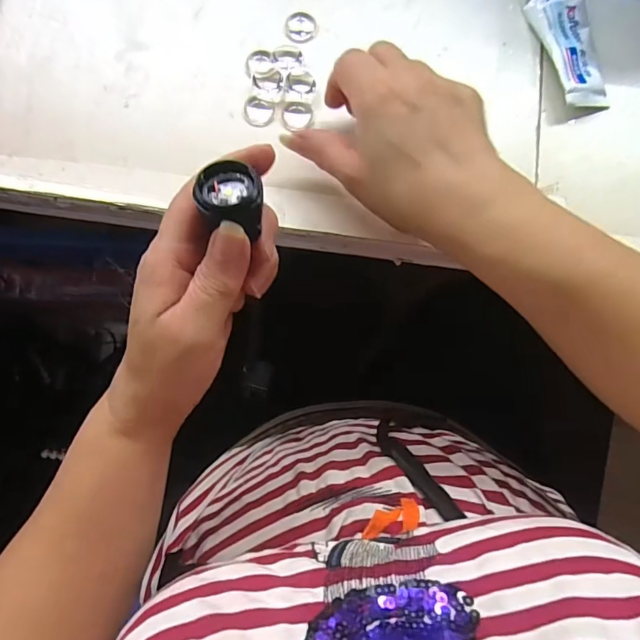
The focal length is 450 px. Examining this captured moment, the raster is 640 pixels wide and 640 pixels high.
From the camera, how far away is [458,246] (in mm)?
237

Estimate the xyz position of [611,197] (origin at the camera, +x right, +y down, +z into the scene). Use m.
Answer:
(0.192, -0.081, 0.310)

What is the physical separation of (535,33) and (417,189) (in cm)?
19.1

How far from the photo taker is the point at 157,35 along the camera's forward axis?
0.32m

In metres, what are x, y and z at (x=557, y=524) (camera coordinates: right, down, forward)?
(0.116, 0.101, 0.227)

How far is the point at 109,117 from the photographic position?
0.988 feet

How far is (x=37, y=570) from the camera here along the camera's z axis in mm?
230

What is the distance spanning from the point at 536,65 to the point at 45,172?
0.34 metres

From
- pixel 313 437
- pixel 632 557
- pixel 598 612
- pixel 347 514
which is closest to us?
pixel 598 612

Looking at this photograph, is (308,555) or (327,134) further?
(327,134)

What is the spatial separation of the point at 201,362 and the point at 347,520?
13.8 cm

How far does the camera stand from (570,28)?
320 mm

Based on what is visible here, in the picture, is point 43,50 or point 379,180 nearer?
point 379,180

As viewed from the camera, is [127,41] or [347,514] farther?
[127,41]

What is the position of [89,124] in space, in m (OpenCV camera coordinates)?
(-0.154, -0.131, 0.299)

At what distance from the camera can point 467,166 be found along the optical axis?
0.23m

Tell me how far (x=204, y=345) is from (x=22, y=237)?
1.646ft

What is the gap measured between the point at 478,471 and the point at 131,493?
22.0 centimetres

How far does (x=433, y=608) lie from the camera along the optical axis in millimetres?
195

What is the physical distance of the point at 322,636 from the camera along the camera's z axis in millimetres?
188

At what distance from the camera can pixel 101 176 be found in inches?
11.54

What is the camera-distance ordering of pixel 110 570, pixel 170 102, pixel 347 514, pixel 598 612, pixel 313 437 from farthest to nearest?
pixel 313 437 > pixel 170 102 > pixel 347 514 > pixel 110 570 > pixel 598 612

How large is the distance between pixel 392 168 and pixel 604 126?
0.19 m
